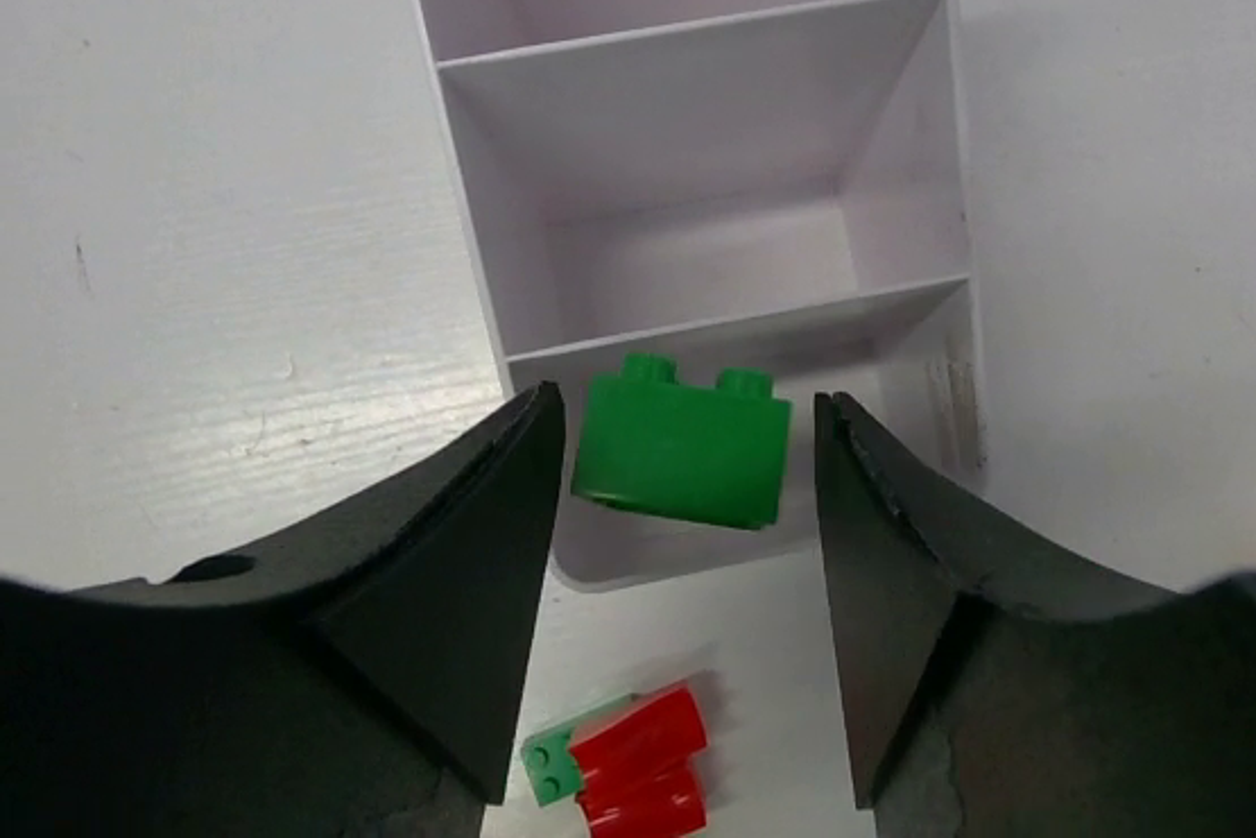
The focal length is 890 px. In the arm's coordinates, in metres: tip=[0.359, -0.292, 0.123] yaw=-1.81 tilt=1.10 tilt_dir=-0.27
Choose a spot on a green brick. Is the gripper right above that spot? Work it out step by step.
Green brick: at (675, 451)
Going straight down, the gripper lands at: (685, 405)
Offset right in the image ≈ -0.001 m
Offset up in the image ≈ -0.008 m
Image right, in the arm's axes = (cos(yaw), sin(yaw)) = (cos(-1.81), sin(-1.81)) = (-0.237, -0.972)
Image up, in the arm's axes = (-sin(yaw), cos(yaw)) = (0.972, -0.237)
Move = offset right · image right + offset up · image up = -0.001 · (-0.237, -0.972) + (-0.008) · (0.972, -0.237) = (-0.008, 0.003) m
Target = tip + move = (0.359, -0.292) + (-0.008, 0.003) = (0.351, -0.289) m
Length of the move = √((-0.008)² + 0.003²) = 0.009 m
Lined up (within 0.02 m)? 0.009 < 0.02, so yes
